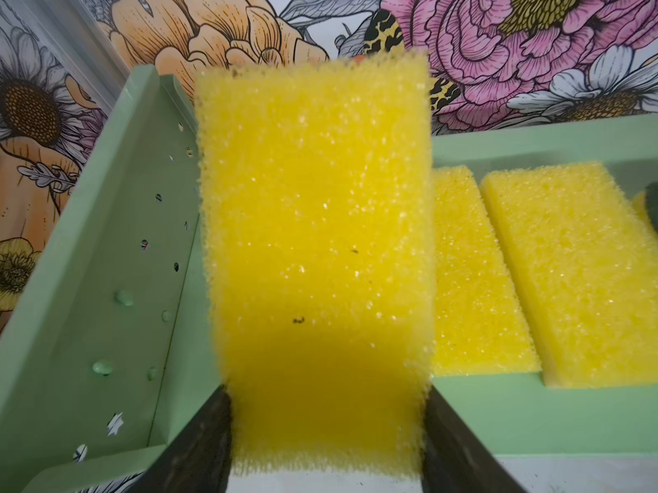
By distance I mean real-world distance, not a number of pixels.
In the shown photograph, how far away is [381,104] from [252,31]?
1.059 feet

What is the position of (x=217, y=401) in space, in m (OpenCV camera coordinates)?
(-0.032, 0.041, 0.080)

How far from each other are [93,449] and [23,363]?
0.177 feet

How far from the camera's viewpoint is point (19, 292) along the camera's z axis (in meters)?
0.244

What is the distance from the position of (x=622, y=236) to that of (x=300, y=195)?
0.593ft

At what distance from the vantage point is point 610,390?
0.452 ft

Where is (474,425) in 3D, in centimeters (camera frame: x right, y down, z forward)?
(7.1, 8.1, 13.8)

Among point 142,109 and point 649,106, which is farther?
point 649,106

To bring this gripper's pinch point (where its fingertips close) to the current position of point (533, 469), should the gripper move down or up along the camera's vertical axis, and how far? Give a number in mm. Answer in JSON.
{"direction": "down", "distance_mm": 47}

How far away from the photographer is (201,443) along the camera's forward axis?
69 millimetres

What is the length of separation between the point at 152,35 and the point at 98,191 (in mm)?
296

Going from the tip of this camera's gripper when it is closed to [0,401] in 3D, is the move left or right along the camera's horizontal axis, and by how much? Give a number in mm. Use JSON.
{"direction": "left", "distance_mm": 95}

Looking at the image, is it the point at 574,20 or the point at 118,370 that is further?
the point at 574,20

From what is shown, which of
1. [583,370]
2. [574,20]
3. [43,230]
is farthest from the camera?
[574,20]

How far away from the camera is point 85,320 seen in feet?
0.383

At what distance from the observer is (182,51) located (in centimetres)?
32.2

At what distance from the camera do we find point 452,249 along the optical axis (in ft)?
0.508

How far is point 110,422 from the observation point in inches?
5.01

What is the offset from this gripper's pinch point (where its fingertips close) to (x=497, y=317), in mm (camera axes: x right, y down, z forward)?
(84, -16, 42)

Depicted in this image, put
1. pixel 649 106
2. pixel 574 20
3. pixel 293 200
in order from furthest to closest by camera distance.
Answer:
pixel 649 106 > pixel 574 20 > pixel 293 200

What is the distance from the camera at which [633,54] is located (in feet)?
1.082

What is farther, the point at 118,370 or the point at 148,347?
the point at 148,347

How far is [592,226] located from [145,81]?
0.257 metres

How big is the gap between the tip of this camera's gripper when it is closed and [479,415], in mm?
92

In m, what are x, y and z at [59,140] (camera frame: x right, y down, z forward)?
(-0.281, -0.103, 0.283)

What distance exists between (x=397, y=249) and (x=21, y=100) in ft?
1.228

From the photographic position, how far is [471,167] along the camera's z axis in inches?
8.05
